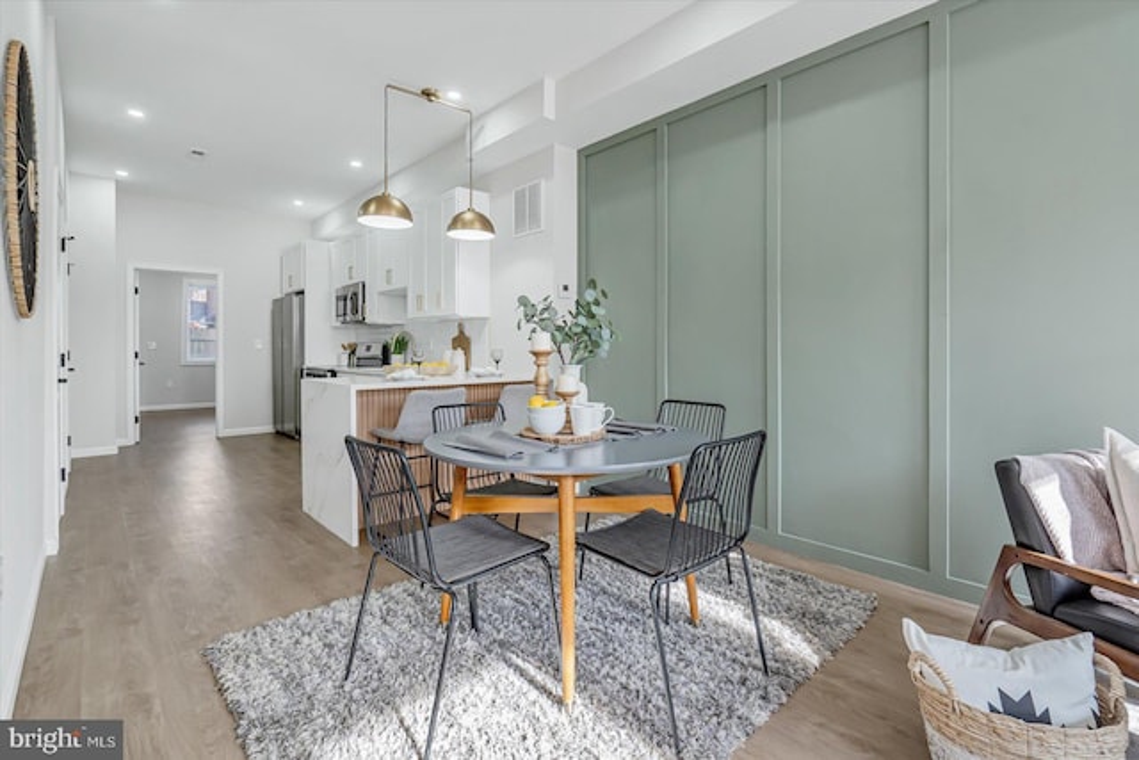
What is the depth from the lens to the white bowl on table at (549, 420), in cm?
197.1
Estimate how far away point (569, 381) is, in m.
2.141
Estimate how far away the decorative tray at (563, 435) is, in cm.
200.0
